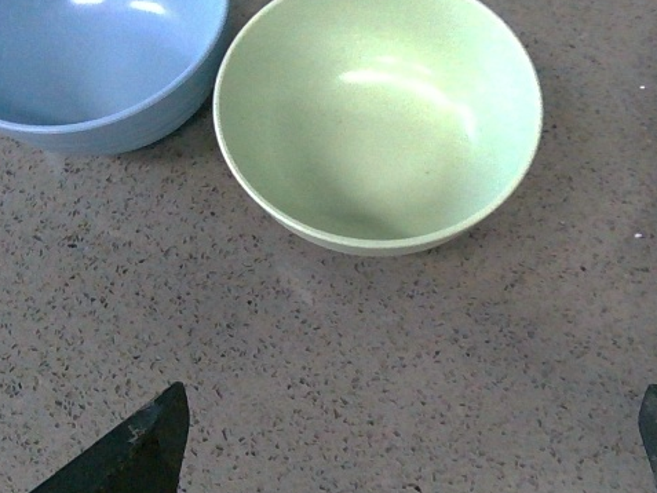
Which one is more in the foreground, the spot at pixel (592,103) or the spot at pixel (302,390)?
spot at pixel (302,390)

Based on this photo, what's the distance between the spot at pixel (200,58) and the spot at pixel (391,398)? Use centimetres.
16.7

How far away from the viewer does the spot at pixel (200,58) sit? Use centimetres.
23.7

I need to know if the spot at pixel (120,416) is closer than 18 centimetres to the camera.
no

